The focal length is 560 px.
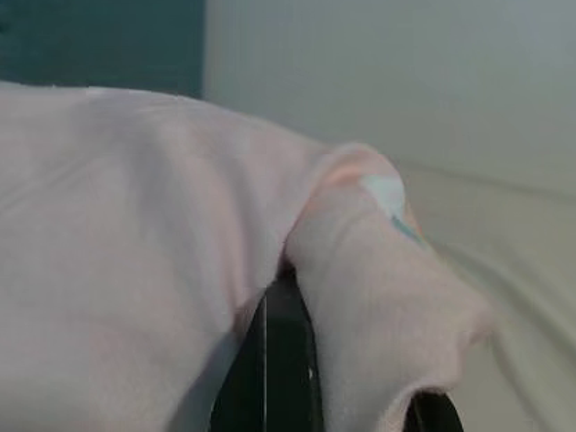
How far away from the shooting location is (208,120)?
0.448 feet

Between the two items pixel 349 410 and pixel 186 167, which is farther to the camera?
pixel 186 167

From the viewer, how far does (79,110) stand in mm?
134

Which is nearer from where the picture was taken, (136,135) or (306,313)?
(306,313)

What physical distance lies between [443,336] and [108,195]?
0.07 metres

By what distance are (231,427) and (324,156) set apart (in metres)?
0.07

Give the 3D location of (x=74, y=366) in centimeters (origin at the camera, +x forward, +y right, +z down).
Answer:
(8.3, -3.2, 2.2)

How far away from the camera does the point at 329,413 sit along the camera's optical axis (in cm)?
7.0

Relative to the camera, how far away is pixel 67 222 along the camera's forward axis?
0.11 m

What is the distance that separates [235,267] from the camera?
105 mm

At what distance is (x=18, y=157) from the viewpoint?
117mm

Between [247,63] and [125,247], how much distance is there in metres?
0.81

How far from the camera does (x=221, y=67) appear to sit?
2.910 ft

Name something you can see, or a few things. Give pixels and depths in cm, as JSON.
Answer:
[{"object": "pillow", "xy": [376, 249], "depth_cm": 9.5}]

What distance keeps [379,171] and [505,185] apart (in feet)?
2.72

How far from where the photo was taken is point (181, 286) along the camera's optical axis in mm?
100

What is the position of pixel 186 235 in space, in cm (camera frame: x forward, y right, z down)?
(10.8, -2.0, 0.4)
